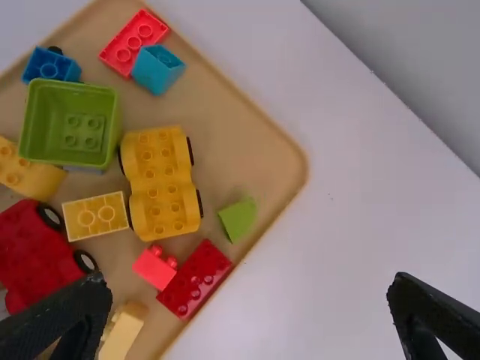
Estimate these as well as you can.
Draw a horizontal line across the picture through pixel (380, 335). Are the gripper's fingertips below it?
no
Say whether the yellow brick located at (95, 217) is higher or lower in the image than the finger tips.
higher
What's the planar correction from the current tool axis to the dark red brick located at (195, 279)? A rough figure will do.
left: 45 millimeters, down: 114 millimeters
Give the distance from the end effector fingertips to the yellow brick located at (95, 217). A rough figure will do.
about 194 millimeters
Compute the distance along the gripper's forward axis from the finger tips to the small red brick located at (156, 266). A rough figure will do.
about 113 millimeters
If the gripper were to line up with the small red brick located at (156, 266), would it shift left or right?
left
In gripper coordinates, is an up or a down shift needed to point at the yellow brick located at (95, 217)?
down
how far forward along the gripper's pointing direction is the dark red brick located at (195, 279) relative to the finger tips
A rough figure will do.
about 120 millimeters
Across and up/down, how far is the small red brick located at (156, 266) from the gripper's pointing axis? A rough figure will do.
left: 74 millimeters, down: 93 millimeters
